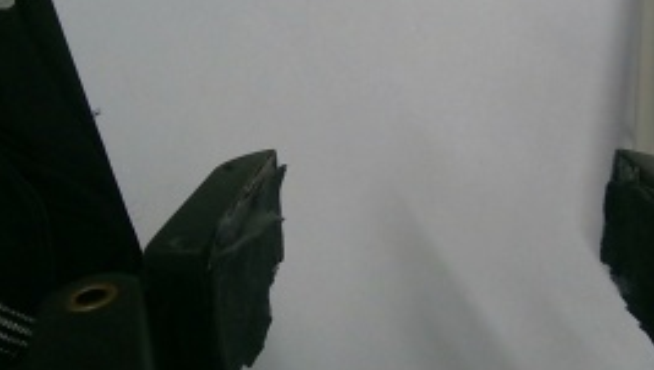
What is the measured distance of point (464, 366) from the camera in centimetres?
15.8

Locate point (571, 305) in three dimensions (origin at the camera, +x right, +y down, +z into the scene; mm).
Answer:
(76, 38, 159)

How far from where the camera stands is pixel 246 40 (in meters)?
0.229

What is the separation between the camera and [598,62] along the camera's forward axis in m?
0.192

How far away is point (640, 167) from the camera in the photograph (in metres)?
0.087

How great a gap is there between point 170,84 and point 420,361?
0.483 ft

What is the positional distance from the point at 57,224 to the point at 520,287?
0.764 ft

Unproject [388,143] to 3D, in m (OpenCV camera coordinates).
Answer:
(0.023, -0.015, 0.195)

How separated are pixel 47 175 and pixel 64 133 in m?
0.029

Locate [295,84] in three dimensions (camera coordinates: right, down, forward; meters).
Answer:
(-0.012, -0.040, 0.214)

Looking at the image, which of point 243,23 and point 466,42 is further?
point 243,23

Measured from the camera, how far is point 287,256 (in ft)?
0.605

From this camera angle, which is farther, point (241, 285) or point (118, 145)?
point (118, 145)

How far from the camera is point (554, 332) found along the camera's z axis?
15.6 cm

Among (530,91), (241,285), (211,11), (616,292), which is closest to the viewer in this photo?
(241,285)

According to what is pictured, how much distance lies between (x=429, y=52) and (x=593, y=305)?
112 millimetres

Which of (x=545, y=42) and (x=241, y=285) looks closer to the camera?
(x=241, y=285)

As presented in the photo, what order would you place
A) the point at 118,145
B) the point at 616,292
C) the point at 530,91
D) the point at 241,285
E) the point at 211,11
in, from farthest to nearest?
the point at 211,11, the point at 118,145, the point at 530,91, the point at 616,292, the point at 241,285

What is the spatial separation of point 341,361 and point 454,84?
4.28 inches

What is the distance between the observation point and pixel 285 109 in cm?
21.0

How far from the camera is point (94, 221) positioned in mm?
297

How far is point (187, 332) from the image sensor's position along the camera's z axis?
7.4 centimetres
